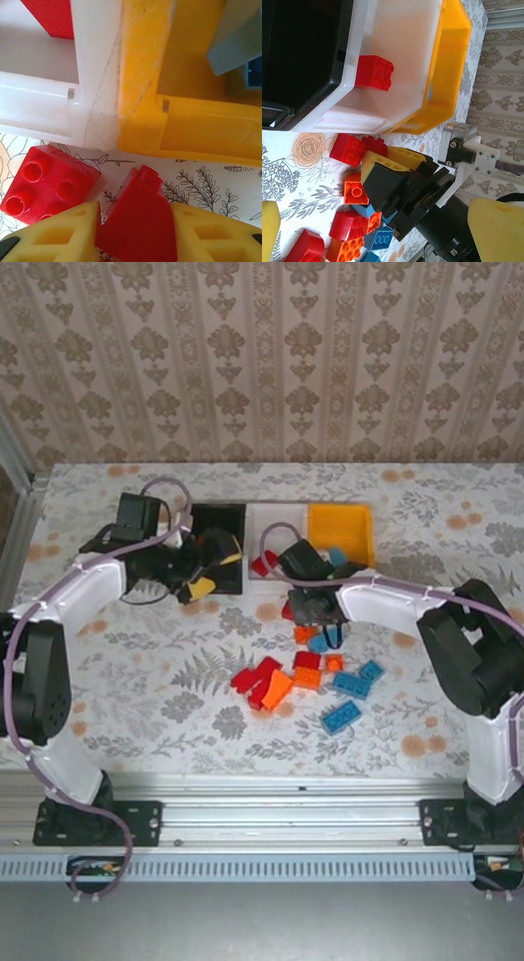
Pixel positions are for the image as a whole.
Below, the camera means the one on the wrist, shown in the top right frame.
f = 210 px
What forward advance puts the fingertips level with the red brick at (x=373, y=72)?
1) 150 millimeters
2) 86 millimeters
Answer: 1
